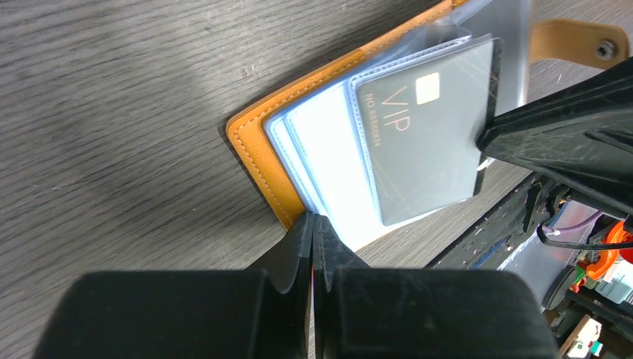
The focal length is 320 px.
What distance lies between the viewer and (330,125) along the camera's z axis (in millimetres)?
124

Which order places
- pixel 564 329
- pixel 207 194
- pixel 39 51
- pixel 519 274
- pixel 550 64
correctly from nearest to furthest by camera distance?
pixel 39 51
pixel 207 194
pixel 550 64
pixel 519 274
pixel 564 329

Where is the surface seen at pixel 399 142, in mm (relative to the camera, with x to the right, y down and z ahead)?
(34, -16, 133)

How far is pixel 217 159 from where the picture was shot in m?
0.116

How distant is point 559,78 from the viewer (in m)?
0.272

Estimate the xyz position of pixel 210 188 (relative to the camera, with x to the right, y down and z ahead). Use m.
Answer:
(-0.039, 0.003, 0.119)

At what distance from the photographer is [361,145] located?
132mm

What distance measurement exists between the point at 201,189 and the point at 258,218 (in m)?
0.030

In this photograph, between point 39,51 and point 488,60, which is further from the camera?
point 488,60

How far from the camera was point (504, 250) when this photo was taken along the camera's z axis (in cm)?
36.2

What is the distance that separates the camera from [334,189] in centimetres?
14.1

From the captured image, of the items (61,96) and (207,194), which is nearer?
(61,96)

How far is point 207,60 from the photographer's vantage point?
100mm

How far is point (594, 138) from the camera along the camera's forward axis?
0.122 m

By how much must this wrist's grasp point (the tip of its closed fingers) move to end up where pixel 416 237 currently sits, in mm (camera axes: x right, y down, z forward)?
(76, 23, 84)

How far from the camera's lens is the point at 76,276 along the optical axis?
0.338 feet

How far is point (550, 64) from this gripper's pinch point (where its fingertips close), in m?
0.239

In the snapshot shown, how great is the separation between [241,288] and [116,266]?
0.099m

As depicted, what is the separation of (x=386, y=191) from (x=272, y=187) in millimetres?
54

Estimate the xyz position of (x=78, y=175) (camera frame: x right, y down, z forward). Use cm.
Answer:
(-6.9, -0.1, 9.2)

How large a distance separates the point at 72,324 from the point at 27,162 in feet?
0.254

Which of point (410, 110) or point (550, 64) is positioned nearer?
point (410, 110)

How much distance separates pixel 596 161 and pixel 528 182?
0.230m

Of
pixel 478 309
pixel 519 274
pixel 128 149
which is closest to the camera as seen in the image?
pixel 478 309

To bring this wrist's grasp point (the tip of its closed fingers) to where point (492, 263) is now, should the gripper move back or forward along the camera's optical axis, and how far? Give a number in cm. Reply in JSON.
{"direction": "forward", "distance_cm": 20.7}

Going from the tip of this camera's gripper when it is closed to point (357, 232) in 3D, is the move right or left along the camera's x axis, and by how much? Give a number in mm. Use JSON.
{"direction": "right", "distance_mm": 24}

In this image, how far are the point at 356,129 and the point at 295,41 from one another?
0.040 metres
